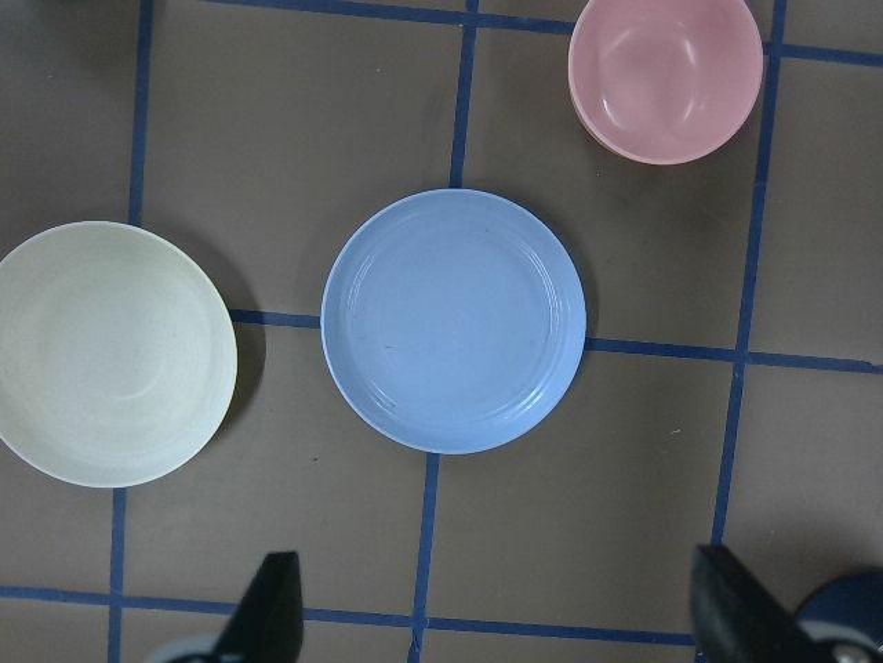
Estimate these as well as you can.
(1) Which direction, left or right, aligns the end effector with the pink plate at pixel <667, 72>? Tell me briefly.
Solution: Should be right.
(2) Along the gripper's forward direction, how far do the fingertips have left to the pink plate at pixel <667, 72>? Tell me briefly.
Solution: Approx. 35.3 cm.
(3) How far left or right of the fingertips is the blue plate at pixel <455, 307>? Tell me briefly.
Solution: About 0.4 cm to the left.
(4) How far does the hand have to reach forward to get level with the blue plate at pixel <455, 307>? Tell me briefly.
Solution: Something like 35.1 cm.
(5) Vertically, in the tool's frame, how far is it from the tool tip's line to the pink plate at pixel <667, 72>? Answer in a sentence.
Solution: Move 21.7 cm up.
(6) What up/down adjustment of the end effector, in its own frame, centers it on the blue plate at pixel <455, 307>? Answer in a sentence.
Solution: Jog 3.8 cm up.
